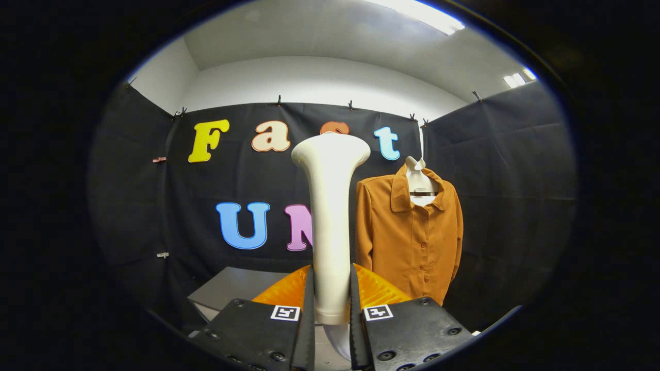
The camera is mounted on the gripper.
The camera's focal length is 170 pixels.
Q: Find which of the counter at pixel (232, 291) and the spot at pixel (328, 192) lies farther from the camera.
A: The counter at pixel (232, 291)
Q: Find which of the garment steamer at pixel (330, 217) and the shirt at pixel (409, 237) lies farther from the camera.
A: The shirt
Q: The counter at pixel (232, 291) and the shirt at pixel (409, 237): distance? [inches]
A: 23.6 inches
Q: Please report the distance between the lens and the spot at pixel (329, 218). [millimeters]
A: 131 millimeters
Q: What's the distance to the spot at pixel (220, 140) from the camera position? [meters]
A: 0.823 meters
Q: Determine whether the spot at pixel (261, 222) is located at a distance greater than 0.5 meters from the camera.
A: Yes
